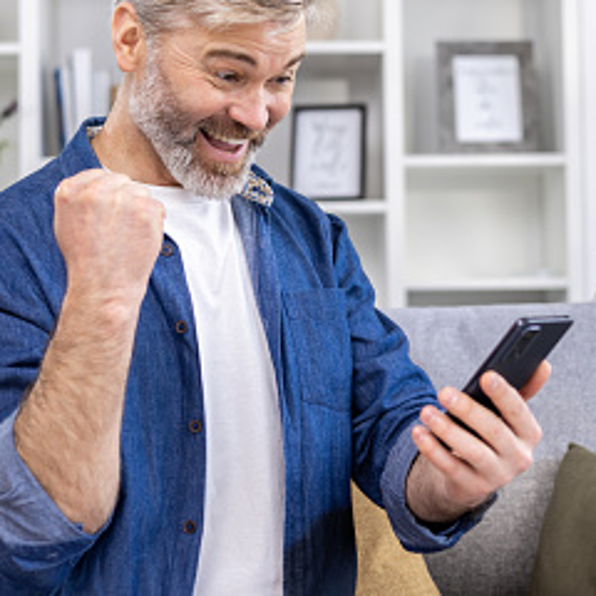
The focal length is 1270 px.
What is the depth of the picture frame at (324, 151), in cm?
322.1
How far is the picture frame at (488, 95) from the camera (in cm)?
324.0
